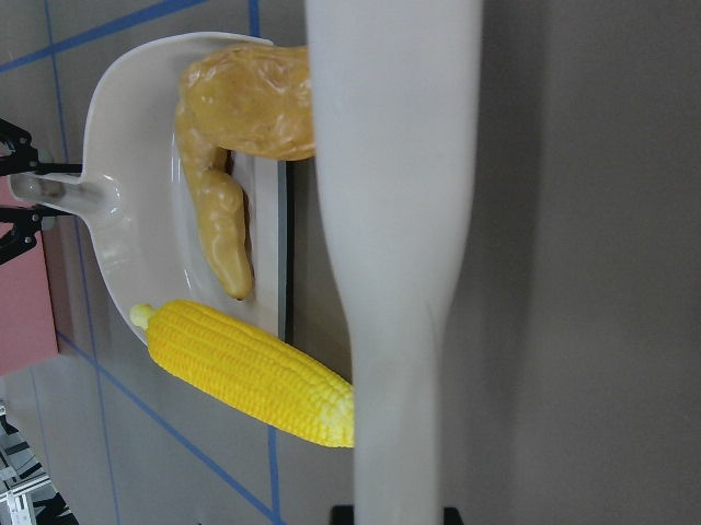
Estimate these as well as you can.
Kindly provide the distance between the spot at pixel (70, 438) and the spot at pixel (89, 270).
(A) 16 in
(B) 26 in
(A)
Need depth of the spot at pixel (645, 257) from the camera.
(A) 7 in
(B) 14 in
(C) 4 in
(A)
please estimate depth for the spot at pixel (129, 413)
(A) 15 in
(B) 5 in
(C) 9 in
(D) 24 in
(D)
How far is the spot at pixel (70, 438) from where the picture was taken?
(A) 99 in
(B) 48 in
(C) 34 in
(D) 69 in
(C)
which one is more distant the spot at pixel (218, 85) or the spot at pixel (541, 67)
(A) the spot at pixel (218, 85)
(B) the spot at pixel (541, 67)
(A)
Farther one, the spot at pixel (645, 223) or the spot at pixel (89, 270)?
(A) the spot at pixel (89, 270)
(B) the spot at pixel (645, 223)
(A)
